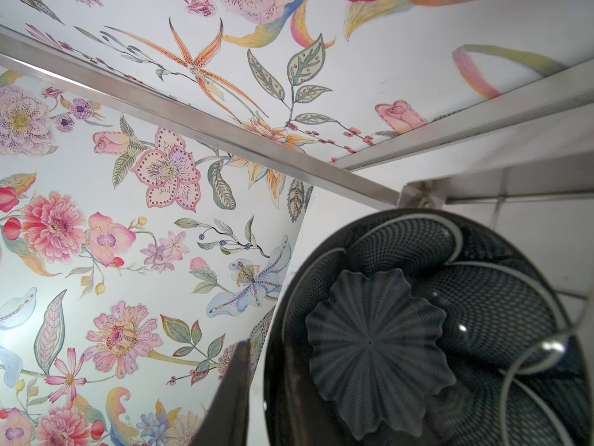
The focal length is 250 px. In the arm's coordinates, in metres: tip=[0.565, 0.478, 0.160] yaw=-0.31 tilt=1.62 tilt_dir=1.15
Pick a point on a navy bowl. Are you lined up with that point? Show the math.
Navy bowl: pixel (378, 347)
Going straight down, the gripper lands at: (460, 420)
Gap right in the image ≈ 0.002 m
Gap up in the image ≈ 0.025 m
Image right, in the arm's axes = (cos(yaw), sin(yaw)) = (cos(-0.31), sin(-0.31)) = (0.952, -0.305)
Image up, in the arm's axes = (-sin(yaw), cos(yaw)) = (0.305, 0.952)
Move = gap right × image right + gap up × image up = 0.002 × (0.952, -0.305) + 0.025 × (0.305, 0.952) = (0.010, 0.023) m
Goal = tip + move = (0.565, 0.478) + (0.010, 0.023) = (0.575, 0.501) m
Length of the move = √(0.010² + 0.023²) = 0.025 m
Lined up (within 0.02 m)? 0.025 ≥ 0.02, so no
